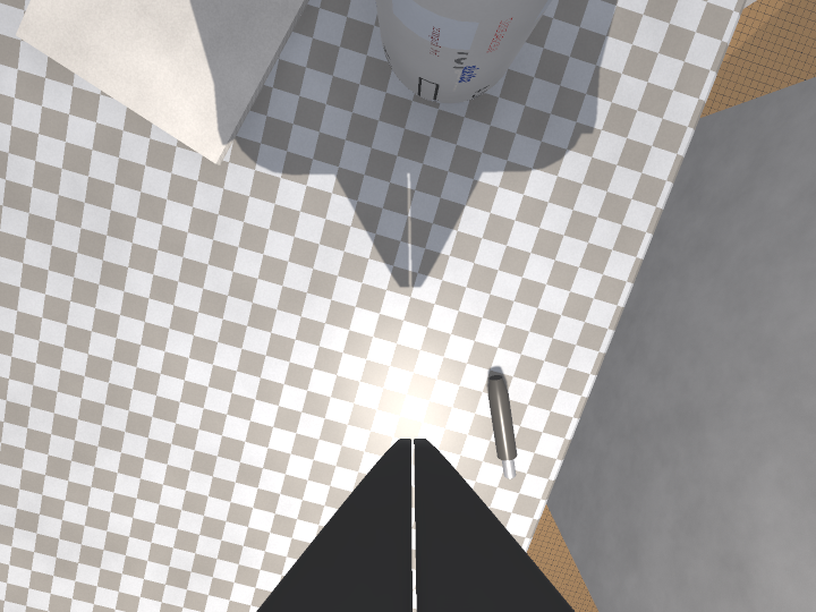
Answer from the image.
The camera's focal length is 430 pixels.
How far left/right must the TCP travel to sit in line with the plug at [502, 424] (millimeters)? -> 40 right
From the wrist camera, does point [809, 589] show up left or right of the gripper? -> right
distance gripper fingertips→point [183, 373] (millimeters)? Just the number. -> 125
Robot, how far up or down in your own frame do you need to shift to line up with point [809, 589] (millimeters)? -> 226 down
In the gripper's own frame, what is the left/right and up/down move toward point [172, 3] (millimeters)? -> 91 left / 148 up
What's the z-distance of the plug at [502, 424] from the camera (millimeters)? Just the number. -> 190
